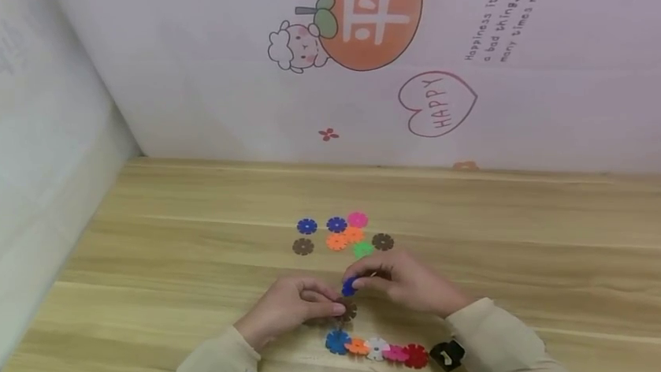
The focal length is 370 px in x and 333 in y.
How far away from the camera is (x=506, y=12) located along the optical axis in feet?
1.577

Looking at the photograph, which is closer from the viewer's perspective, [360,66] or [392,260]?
[392,260]

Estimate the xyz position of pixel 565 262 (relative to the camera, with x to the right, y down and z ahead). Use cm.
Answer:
(32.7, 12.1, 59.5)

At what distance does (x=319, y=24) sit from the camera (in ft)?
1.601

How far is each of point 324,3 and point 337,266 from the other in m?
0.398

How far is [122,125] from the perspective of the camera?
0.675 meters

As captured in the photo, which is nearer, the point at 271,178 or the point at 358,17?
the point at 358,17

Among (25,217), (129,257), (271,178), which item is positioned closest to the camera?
(25,217)

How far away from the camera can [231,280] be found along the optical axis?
54.1cm

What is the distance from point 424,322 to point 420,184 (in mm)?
269

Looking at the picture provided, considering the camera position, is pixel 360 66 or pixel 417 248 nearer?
pixel 360 66

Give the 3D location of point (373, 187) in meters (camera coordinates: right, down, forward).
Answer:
(0.072, 0.003, 0.681)

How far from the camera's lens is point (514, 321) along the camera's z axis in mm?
389

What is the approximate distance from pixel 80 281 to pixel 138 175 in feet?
0.814

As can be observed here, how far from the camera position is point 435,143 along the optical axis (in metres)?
0.668

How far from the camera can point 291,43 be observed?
51.0 centimetres

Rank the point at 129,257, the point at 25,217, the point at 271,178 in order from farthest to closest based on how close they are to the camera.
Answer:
the point at 271,178
the point at 129,257
the point at 25,217

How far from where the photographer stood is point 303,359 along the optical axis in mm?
475

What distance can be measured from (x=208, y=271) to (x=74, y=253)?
226 mm

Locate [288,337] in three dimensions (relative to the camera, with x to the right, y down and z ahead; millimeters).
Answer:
(-55, 219, 489)

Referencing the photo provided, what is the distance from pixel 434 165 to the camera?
71.4cm

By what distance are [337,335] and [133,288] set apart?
297mm

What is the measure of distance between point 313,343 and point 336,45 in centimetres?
44.0
